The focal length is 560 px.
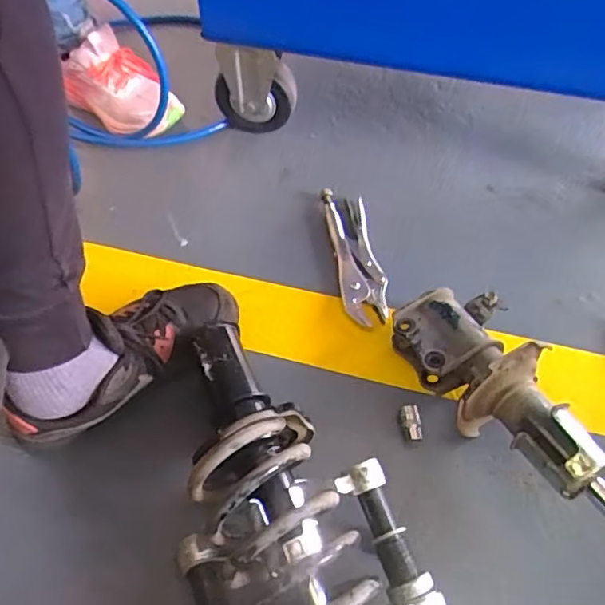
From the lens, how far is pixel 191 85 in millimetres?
1076

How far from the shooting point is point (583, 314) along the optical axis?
728mm

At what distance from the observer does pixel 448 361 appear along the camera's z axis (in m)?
0.602

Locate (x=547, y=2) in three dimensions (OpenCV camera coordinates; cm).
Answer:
(24.1, -29.5, 54.9)

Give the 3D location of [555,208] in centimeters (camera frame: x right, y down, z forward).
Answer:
(36.9, -13.7, 81.5)

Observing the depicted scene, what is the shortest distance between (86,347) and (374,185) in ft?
1.613

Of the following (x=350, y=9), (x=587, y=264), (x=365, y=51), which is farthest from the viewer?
(x=587, y=264)

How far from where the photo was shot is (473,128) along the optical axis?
91.7 centimetres

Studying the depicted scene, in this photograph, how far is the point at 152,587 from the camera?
0.549 metres

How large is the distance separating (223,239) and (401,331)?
0.957 ft

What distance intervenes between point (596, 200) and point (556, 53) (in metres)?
0.280

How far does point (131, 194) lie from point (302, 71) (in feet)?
1.106

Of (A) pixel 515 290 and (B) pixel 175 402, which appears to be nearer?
(B) pixel 175 402

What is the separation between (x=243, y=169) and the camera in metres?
0.861

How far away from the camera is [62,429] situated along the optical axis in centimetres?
56.9

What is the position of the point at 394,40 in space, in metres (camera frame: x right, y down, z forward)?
(0.107, -0.304, 0.648)

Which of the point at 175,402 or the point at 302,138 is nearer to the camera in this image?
the point at 175,402

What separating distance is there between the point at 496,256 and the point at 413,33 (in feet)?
1.031

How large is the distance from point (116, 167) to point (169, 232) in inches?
7.22

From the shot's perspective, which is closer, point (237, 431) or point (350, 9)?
point (237, 431)

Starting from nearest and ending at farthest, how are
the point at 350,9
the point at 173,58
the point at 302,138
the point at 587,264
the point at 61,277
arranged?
the point at 61,277
the point at 350,9
the point at 587,264
the point at 302,138
the point at 173,58

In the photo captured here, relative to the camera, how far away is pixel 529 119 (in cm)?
91.4

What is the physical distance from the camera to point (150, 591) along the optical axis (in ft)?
1.793
